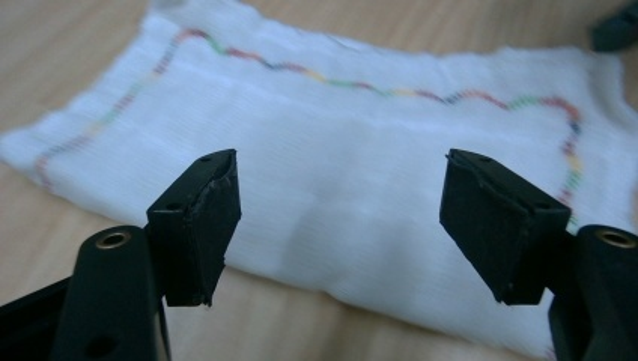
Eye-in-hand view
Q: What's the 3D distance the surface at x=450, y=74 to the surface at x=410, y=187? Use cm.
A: 7.8 centimetres.
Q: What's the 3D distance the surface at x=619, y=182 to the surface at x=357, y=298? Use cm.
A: 13.5 centimetres.
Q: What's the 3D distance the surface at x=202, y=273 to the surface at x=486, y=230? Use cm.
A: 6.7 centimetres.
